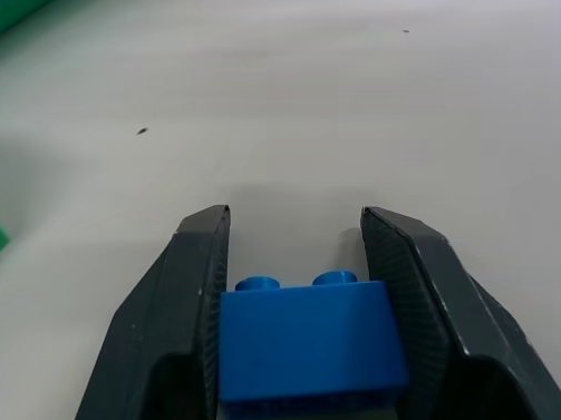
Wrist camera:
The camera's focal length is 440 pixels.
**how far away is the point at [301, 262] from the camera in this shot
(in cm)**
10.0 centimetres

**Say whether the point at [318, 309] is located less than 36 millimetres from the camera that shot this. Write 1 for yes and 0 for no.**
0

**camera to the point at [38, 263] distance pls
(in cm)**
10.8 centimetres

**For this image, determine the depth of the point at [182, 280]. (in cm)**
7.0 centimetres

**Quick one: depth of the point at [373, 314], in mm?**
80 millimetres

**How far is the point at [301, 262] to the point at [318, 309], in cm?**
2.0 centimetres

